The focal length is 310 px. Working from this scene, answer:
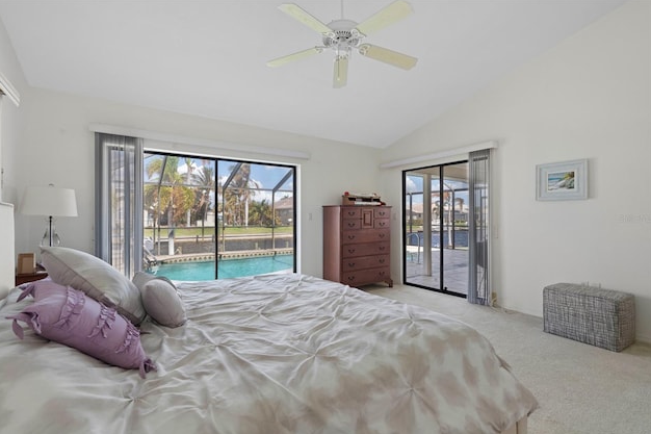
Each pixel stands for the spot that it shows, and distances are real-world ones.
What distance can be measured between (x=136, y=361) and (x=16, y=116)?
118 inches

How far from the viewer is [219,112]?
153 inches

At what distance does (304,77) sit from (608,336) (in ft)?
12.8

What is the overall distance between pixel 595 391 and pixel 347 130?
405 centimetres

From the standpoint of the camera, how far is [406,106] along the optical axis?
441cm

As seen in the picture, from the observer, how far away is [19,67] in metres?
2.71

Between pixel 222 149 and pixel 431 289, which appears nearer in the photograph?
pixel 222 149

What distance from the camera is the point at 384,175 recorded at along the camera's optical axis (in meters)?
5.67

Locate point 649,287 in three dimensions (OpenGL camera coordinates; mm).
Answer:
(3088, -675, -2946)

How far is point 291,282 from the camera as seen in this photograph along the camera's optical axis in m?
2.39

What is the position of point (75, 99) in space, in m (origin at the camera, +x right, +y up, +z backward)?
(-2.58, 1.21, -3.16)

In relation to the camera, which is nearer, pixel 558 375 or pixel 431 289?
pixel 558 375

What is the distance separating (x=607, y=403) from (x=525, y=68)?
11.8 ft

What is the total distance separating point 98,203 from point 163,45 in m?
1.73

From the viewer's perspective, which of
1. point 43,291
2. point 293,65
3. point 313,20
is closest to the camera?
point 43,291

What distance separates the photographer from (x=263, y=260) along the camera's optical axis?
5.21 metres

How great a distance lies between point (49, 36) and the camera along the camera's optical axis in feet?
8.27

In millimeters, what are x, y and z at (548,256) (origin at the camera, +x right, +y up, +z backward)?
(2632, -467, -3639)

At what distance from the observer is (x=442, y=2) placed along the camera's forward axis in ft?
8.98

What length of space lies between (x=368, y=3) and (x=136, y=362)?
9.84ft

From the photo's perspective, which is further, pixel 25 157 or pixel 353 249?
pixel 353 249

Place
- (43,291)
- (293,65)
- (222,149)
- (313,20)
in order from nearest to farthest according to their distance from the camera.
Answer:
(43,291), (313,20), (293,65), (222,149)

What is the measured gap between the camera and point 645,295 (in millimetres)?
2963
